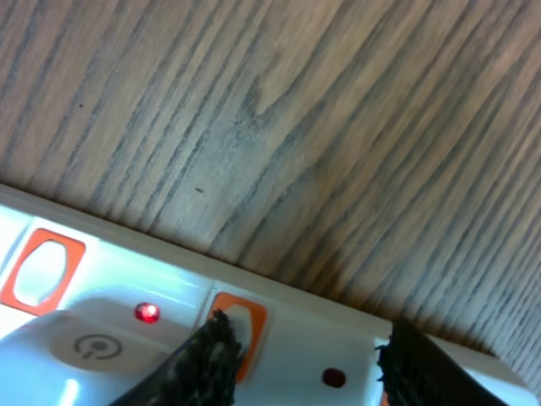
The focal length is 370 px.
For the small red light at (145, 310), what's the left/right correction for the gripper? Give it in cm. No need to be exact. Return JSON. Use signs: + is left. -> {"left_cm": 5}
